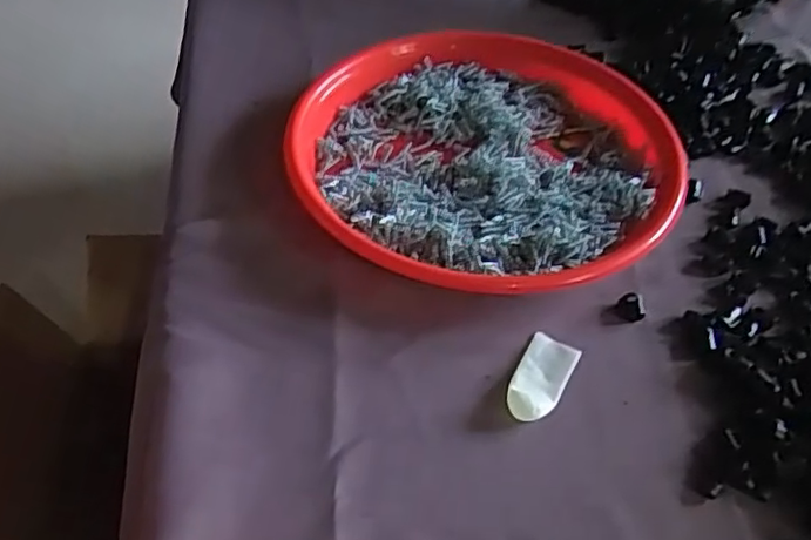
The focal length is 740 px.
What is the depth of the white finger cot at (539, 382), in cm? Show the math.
Edges: (558, 341), (518, 421)
Physical span ≈ 4.6 cm
Apparent span = √((558 − 518)² + (421 − 341)²) = 89 px
Distance = focal length × physical span ÷ apparent span = 740 × 4.6 ÷ 89 = 38.2 cm
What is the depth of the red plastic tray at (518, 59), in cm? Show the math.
Edges: (282, 143), (688, 182)
Physical span ≈ 25.7 cm
Apparent span = √((688 − 282)² + (182 − 143)²) = 408 px
Distance = focal length × physical span ÷ apparent span = 740 × 25.7 ÷ 408 = 46.6 cm
